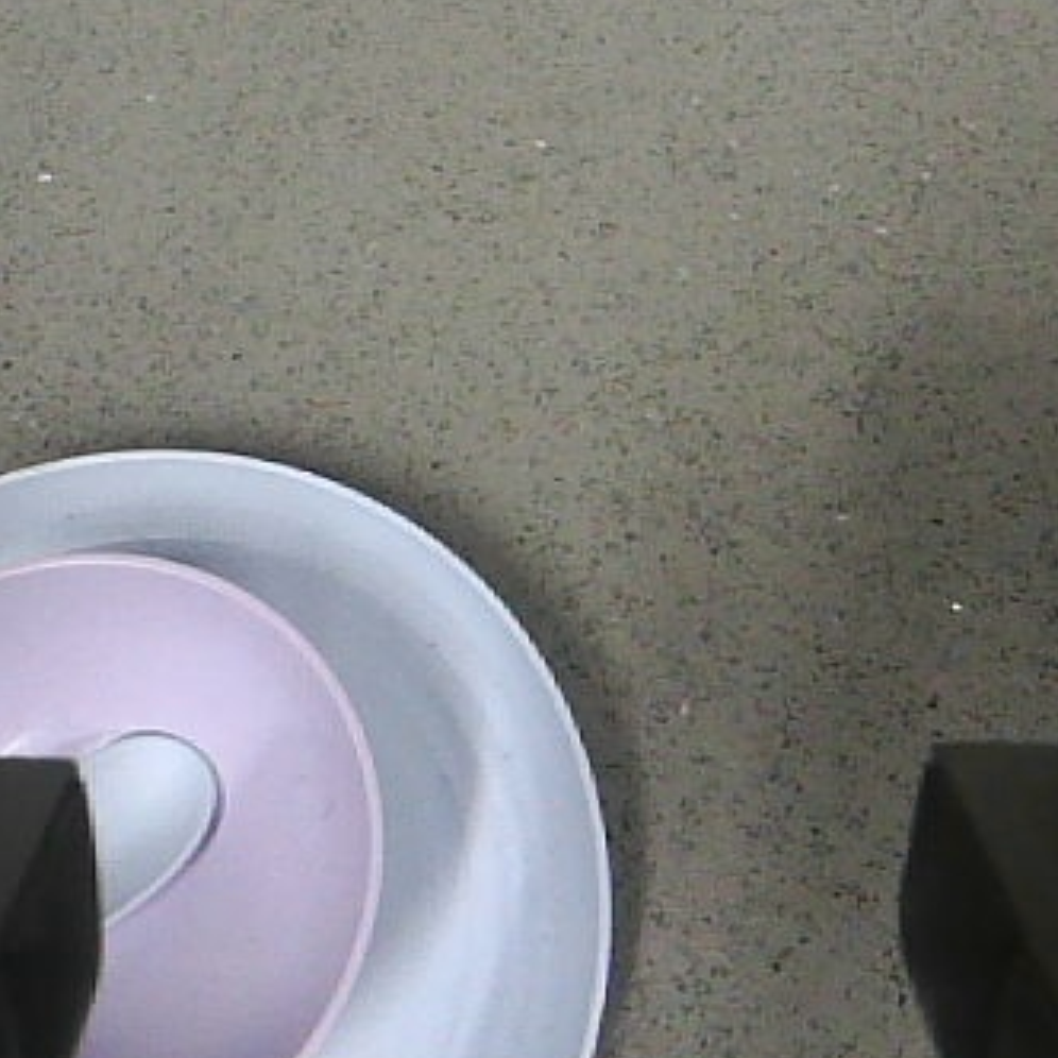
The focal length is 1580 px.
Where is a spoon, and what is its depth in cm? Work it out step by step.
Location: (154, 788)
Opposite edges: (141, 729), (165, 884)
Size in the image = √((165 − 141)² + (884 − 729)²) = 157 px
Physical size ≈ 3.7 cm
Depth = focal length × physical size ÷ size in the image = 1580 × 3.7 ÷ 157 = 37.2 cm
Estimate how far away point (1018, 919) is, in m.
0.094
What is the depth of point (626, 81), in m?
0.504
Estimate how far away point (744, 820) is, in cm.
38.8
